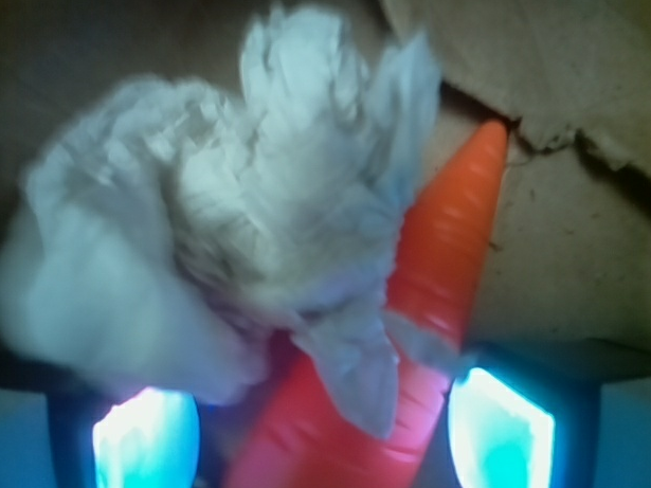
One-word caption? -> Clutter
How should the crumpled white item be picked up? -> Pinch it gently; it looks thin and could tear.
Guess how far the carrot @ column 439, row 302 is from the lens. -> 6.3 centimeters.
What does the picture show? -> A crumpled, white, tissue-like item lies over an orange-red toy carrot on a brownish surface, with glowing blue-white gripper tips at the bottom.
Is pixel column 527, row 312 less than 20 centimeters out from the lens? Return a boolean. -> True
